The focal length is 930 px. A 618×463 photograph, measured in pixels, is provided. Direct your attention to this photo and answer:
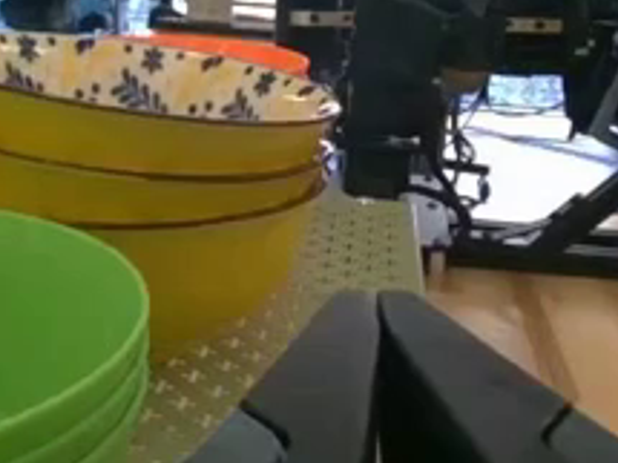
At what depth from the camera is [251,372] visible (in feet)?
0.879

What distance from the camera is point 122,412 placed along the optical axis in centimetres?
15.2

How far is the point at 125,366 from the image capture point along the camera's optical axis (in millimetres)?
149

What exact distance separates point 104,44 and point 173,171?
0.119 m

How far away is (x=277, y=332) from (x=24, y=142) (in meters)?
0.111

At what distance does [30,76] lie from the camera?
0.298 m

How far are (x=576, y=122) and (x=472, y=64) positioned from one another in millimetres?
2877

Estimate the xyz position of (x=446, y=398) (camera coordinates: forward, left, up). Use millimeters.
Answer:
(78, -11, -14)

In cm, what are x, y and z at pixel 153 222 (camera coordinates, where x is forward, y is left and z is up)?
(21.9, 3.7, 0.2)

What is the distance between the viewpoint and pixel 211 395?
9.86 inches

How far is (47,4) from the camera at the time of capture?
4513 mm

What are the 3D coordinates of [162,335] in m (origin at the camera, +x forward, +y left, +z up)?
(0.246, 0.038, -0.027)

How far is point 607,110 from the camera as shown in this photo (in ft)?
10.357

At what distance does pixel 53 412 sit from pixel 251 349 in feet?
0.478

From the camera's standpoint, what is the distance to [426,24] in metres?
0.544

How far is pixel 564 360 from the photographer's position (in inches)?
23.84

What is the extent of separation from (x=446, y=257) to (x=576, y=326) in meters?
0.138
